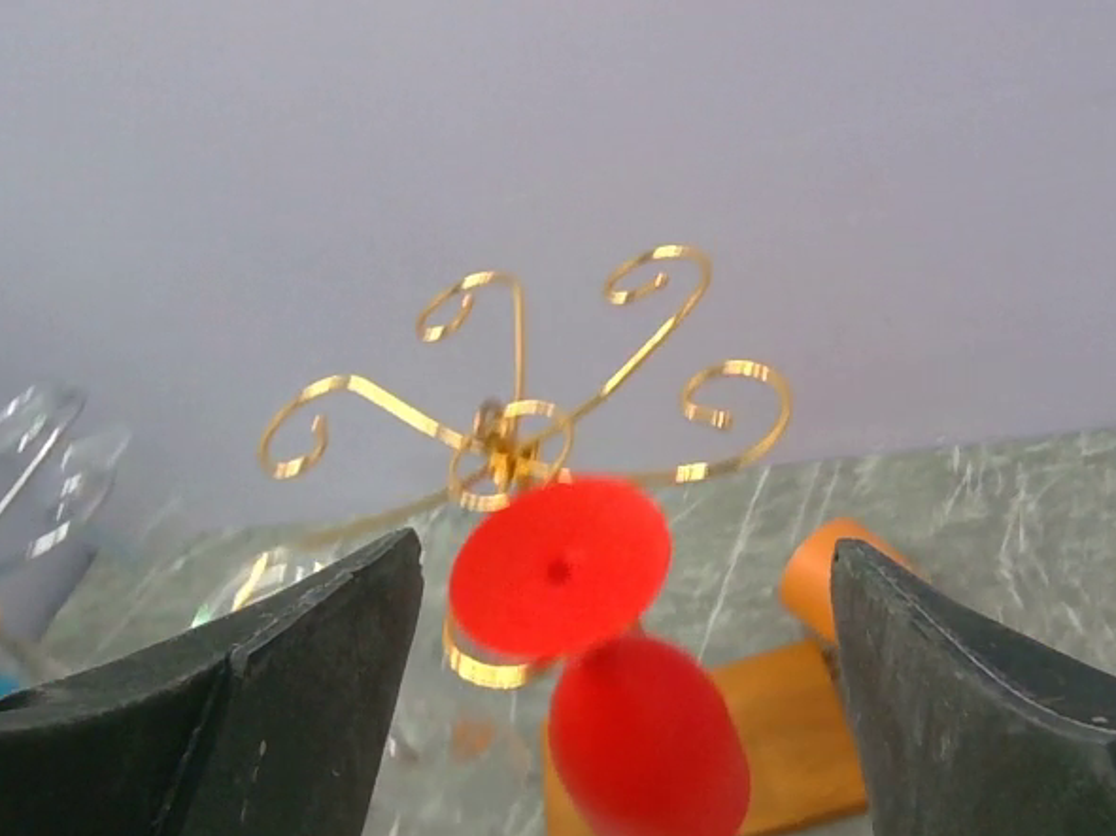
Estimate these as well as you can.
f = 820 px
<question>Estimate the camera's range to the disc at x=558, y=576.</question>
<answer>Around 26.7 cm</answer>
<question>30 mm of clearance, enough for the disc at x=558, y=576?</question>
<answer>No</answer>
